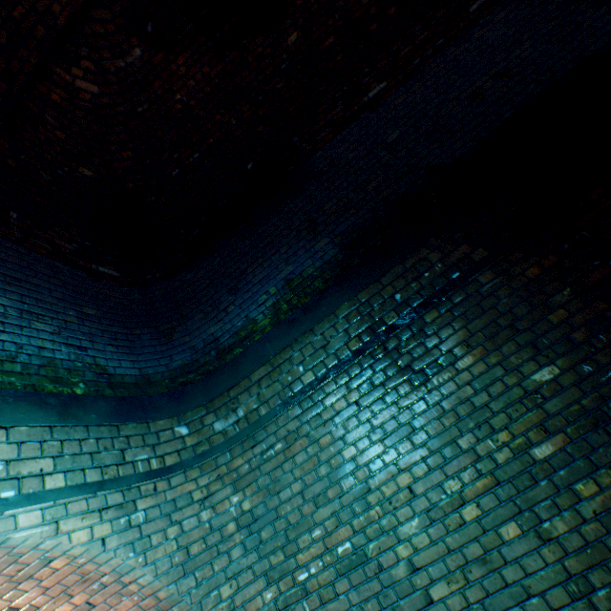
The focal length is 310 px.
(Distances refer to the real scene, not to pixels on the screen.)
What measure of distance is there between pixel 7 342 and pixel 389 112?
4.40 meters

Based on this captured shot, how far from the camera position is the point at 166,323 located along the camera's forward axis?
3.82 meters

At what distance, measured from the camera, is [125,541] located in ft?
7.22

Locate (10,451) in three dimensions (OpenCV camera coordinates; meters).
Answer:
(-1.91, 0.94, 1.98)

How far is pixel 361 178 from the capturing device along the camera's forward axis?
11.5 feet

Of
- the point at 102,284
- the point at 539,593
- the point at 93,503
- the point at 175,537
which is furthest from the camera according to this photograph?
the point at 102,284

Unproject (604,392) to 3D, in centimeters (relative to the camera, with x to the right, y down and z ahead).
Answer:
(205, 60, 209)

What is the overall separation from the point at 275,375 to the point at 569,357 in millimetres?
2438

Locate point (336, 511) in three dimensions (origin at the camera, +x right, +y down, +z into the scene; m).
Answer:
(0.26, 1.70, 2.52)

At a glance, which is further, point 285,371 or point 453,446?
point 285,371

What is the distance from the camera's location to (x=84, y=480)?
223cm

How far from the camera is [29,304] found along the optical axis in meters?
2.75

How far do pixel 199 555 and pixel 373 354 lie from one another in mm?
2198

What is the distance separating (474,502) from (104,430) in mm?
2962

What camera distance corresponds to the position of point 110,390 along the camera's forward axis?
2889 mm

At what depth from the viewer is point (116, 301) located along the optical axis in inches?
146

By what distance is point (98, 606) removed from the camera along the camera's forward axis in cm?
227

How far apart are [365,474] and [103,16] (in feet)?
19.6

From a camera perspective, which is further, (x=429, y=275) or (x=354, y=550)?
(x=429, y=275)

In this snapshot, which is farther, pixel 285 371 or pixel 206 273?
pixel 206 273

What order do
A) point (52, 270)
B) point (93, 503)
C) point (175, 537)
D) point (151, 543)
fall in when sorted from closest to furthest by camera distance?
point (93, 503)
point (151, 543)
point (175, 537)
point (52, 270)

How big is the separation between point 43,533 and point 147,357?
178 centimetres

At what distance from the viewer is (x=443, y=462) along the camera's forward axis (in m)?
2.33
